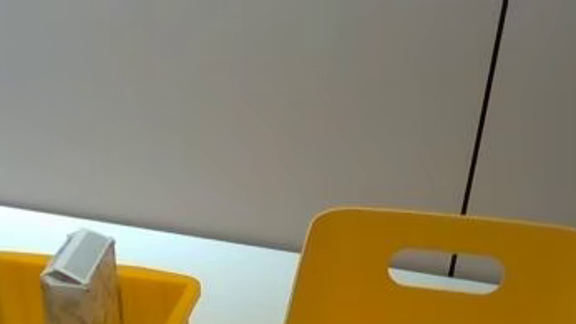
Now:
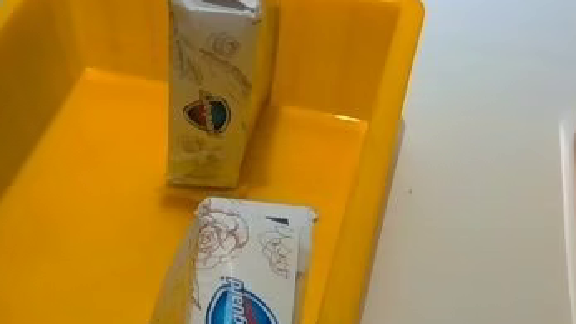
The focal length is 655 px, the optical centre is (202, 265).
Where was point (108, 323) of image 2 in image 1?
out of view
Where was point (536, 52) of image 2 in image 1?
hidden
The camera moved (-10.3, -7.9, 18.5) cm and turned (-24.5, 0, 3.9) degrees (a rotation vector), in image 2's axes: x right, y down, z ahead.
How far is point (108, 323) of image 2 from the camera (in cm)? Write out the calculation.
Same point in image 1: out of view, so can't triangulate
Estimated depth ≈ 27.2 cm
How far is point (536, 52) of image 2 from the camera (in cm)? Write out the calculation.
Same point in image 1: hidden, so can't triangulate
Estimated depth ≈ 36.0 cm
